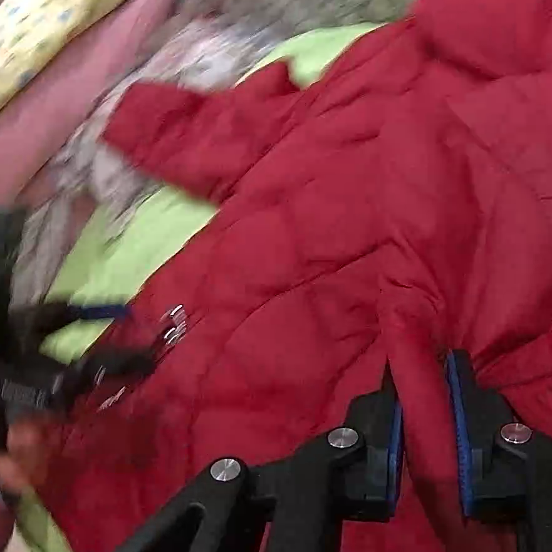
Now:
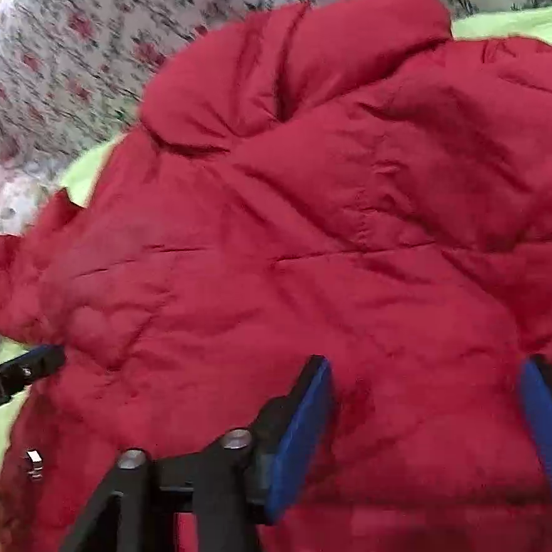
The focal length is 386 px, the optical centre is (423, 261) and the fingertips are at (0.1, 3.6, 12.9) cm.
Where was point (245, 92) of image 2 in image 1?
[551, 37]
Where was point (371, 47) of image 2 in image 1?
out of view
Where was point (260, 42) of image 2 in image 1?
out of view
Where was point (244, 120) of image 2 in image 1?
[545, 62]
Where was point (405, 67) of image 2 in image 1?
out of view
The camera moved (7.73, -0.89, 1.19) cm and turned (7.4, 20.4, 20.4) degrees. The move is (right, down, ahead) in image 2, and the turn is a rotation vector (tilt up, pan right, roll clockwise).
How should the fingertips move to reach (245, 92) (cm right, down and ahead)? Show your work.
Match in image 1: (551, 37)
Lens distortion: too large to triangulate
Estimated depth ≈ 23.2 cm
Right of the camera ≈ -12.5 cm
Down from the camera ≈ -11.9 cm
From the fingertips = (right, down, depth) - fingertips = (-12.5, -11.9, 23.2) - (0.1, 3.6, 12.9) = (-12.6, -15.5, 10.3) cm
Between the fingers? no
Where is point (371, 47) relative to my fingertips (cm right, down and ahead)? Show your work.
Match in image 1: out of view, so can't triangulate
Estimated depth ≈ 21.2 cm
Right of the camera ≈ -3.2 cm
Down from the camera ≈ -13.3 cm
From the fingertips = (right, down, depth) - fingertips = (-3.2, -13.3, 21.2) - (0.1, 3.6, 12.9) = (-3.3, -16.9, 8.3) cm
Between the fingers? no
